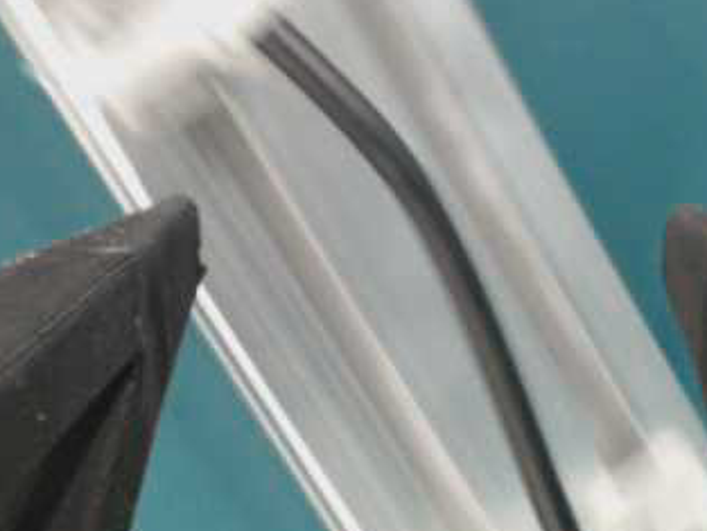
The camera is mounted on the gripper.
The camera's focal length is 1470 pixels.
### In this picture, how far from the camera is the spot at (701, 247) (cm)? Tell me briefly.
14.0 centimeters or so.

### From where this photo was taken, how far away is the spot at (439, 299) (cm)? Tell me briefly.
Somewhere near 23.7 centimeters.

### How far is it from the spot at (586, 80) over to the spot at (701, 247) (cm)? Tell me briefly.
Straight line: 13.2 centimeters.

### Do you think the spot at (156, 28) or the spot at (586, 80) is closer to the camera? Tell me briefly.
Pretty sure it's the spot at (156, 28).

### Of the spot at (100, 382) and the spot at (127, 186), which sits deeper in the scene? Tell me briefly.
The spot at (127, 186), I'd say.

### Distance, the spot at (127, 186) to the spot at (439, 299) (cm)? Tell me briefly.
Estimated: 5.3 centimeters.

### Checking: how far is the spot at (315, 407) from my camera right now (cm)? Tell me briefly.
I'd estimate 23.3 centimeters.

### Give an estimate of the distance between the spot at (315, 407) and the spot at (156, 28). Use cm. Tell me briefly.
That's roughly 6.5 centimeters.

